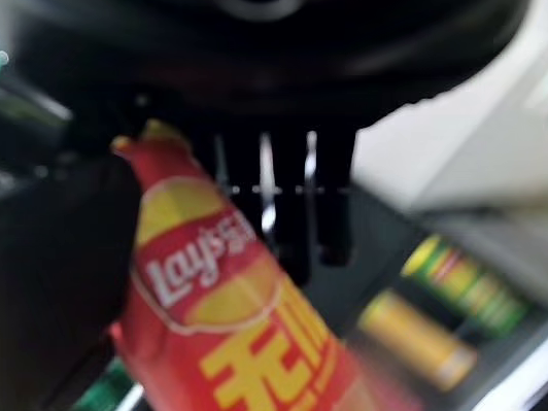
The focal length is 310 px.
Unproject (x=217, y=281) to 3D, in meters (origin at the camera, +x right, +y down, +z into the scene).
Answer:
(-0.011, 0.015, 0.061)

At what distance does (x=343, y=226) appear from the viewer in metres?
0.120

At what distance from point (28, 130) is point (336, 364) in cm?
7.4

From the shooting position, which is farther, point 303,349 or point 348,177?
point 348,177

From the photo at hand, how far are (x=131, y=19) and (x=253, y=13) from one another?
0.060ft

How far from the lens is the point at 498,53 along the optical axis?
5.9 centimetres

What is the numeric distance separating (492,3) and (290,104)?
36mm

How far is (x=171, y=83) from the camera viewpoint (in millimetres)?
57

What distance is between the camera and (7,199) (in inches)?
1.82

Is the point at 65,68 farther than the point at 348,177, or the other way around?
the point at 348,177

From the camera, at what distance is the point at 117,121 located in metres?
0.062

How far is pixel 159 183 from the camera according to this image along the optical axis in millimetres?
63

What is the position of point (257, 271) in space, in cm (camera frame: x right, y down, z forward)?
(-0.4, 1.4, 6.5)

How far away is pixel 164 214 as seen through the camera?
0.060 metres

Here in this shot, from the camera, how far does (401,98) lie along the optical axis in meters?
0.064

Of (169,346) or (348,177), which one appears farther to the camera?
(348,177)

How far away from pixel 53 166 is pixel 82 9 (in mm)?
24

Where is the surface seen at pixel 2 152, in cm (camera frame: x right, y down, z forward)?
(-4.5, -0.9, 5.2)

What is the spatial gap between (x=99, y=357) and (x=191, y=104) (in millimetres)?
54

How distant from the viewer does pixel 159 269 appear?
0.058 meters
